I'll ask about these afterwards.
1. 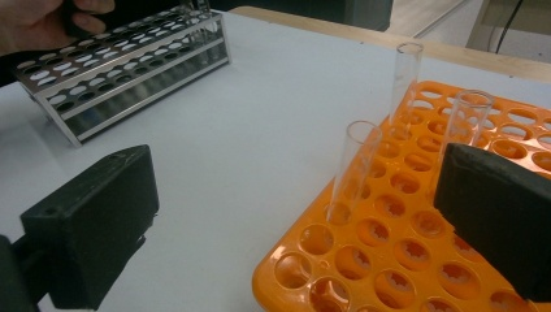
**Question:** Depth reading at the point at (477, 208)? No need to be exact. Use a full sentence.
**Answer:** Along the camera's viewing axis, the point at (477, 208) is 0.07 m out.

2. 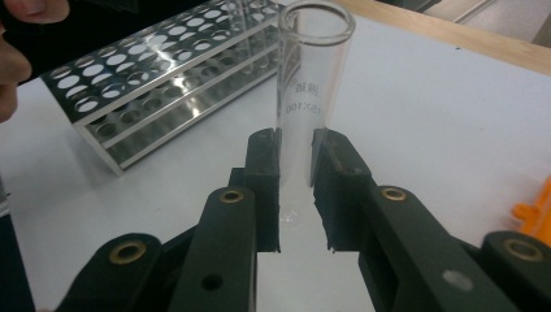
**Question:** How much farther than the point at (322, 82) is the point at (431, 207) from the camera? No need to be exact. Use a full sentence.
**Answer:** The camera's distance to the point at (431, 207) is greater than its distance to the point at (322, 82) by 0.15 m.

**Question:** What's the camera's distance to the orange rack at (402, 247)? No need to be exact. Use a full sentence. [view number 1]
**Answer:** The distance from the camera to the orange rack at (402, 247) is 0.15 m.

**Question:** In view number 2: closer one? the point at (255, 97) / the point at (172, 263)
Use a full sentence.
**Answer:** The nearer to the camera, of the point at (255, 97) and the point at (172, 263), is the point at (172, 263).

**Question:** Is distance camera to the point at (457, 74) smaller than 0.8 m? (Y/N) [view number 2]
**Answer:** Y.

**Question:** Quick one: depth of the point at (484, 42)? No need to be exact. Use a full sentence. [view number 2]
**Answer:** The camera is separated from the point at (484, 42) by 0.39 m.

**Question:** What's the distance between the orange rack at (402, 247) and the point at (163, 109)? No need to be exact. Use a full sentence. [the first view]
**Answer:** A string stretched from the orange rack at (402, 247) to the point at (163, 109) would measure 0.32 m.

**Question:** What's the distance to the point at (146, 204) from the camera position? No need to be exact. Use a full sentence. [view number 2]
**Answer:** The point at (146, 204) lies at roughly 0.25 m from the camera.

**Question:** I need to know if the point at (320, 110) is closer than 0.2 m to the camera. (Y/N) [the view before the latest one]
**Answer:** N.

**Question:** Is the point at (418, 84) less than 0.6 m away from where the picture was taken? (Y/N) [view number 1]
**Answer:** Y.

